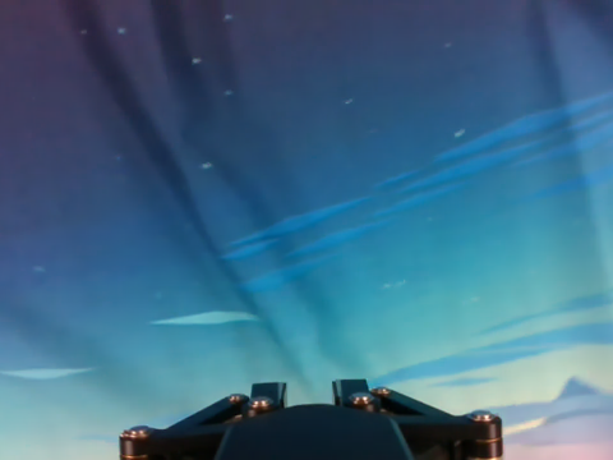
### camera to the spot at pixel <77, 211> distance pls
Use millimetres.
322 millimetres.

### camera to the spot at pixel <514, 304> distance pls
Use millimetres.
325 millimetres.

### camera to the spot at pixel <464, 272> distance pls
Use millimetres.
324 millimetres.

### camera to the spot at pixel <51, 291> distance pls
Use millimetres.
326 millimetres.

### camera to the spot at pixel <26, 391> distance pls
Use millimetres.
330 millimetres.

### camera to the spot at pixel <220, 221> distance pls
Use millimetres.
322 millimetres.

